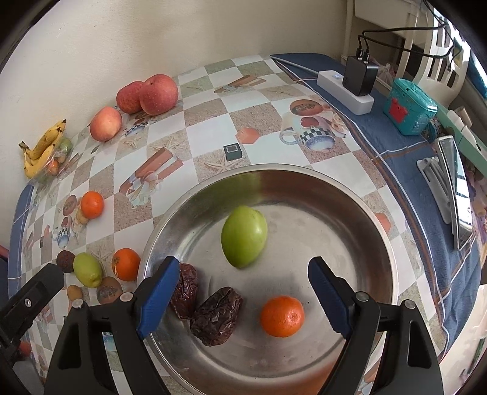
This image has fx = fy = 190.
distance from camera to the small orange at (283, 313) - 12.1 cm
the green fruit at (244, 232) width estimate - 3.8 cm
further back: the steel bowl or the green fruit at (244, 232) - the steel bowl
